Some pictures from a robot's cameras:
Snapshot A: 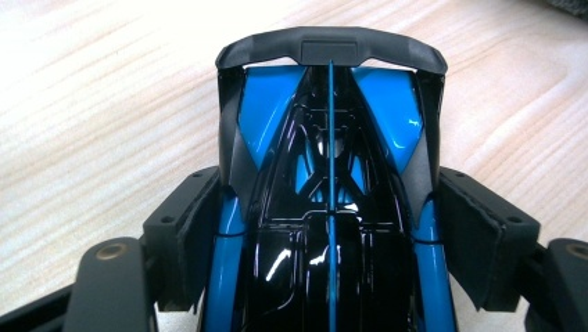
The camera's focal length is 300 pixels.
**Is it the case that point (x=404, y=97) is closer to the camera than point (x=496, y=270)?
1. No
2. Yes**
1

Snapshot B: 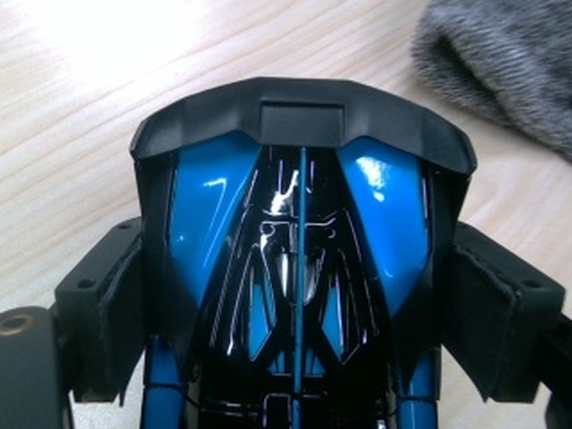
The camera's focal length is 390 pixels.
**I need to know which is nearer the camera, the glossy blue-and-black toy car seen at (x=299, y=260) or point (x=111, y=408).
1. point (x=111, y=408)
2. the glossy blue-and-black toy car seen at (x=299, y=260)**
2

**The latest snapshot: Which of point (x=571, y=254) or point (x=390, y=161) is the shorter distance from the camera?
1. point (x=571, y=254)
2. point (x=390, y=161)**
2

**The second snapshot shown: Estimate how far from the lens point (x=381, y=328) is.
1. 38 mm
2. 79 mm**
2

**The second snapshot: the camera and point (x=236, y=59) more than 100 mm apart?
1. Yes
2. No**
1

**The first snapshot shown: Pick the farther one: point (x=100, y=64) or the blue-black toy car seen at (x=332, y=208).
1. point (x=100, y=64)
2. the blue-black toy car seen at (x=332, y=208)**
1

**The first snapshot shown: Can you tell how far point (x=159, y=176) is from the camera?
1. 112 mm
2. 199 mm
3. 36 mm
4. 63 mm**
1

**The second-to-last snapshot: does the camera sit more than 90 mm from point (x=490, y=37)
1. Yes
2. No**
1

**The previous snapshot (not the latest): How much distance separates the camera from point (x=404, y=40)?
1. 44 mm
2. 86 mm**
2

